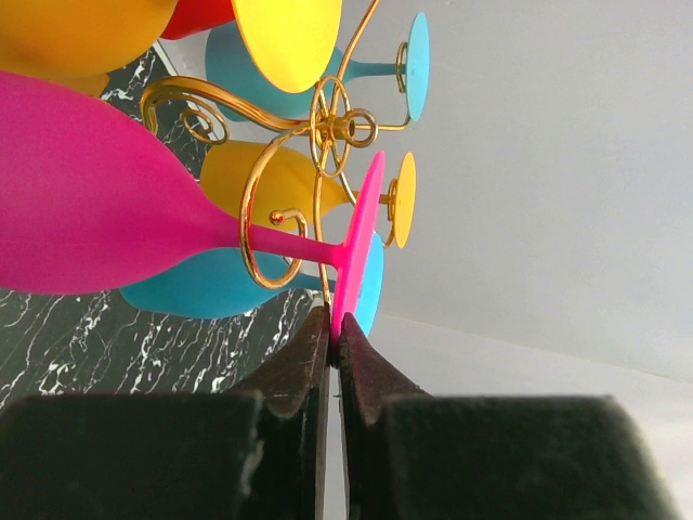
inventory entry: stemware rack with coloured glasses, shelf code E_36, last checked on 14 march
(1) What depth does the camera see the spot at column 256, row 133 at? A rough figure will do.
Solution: Roughly 63 centimetres
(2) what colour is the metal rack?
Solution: shiny gold
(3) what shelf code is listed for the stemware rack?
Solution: the shelf code listed for the rack is E_36.
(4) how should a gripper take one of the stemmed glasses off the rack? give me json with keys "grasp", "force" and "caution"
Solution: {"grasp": "hold it by the stem or the edge of the foot", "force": "gentle", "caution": "ease it clear of the metal hook without knocking the other glasses"}
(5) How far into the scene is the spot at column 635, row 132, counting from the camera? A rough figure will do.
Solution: Roughly 45 centimetres
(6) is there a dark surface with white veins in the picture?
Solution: yes, there's a dark surface with white veins behind the glasses.
